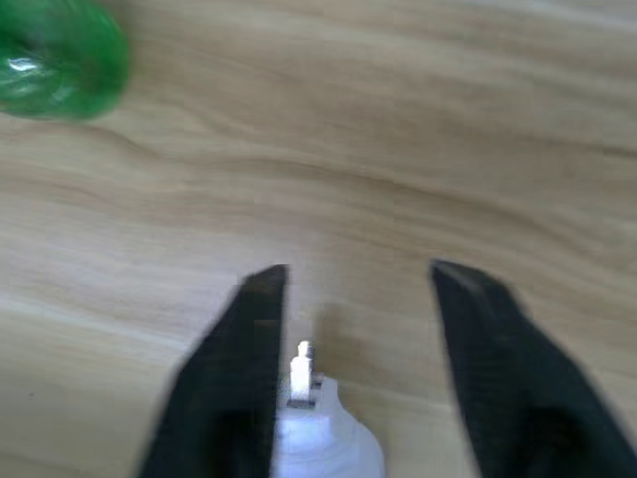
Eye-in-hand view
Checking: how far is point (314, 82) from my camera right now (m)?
0.152 m.
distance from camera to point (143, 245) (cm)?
16.9 cm.
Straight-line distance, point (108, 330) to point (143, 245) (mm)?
40 mm.
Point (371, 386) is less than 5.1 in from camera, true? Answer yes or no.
No.
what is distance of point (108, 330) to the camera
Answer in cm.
17.7 cm.
